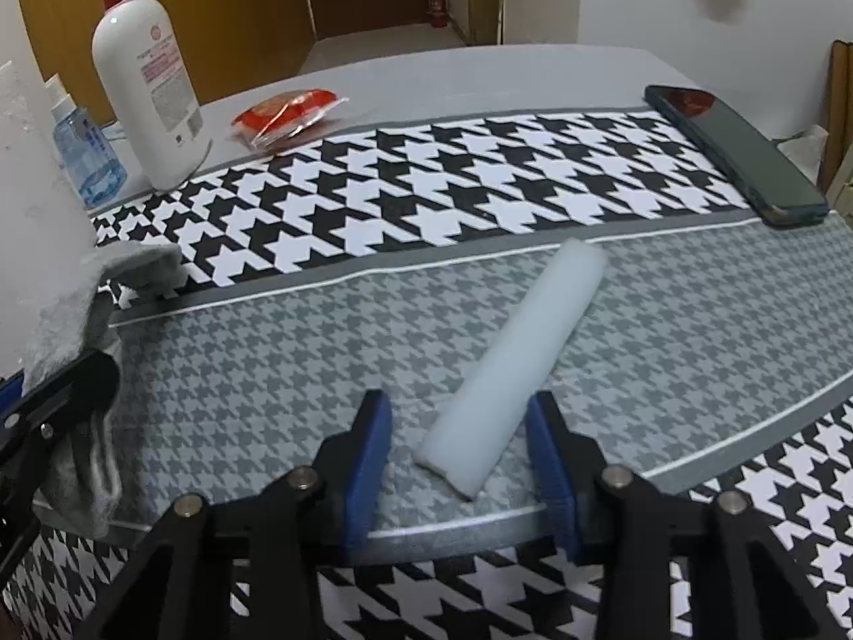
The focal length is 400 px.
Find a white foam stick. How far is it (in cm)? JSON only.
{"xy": [477, 423], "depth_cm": 11.7}
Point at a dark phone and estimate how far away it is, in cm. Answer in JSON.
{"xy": [769, 180], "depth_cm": 19.1}
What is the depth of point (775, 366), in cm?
13.0
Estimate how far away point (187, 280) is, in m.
0.17
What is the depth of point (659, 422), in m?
0.12
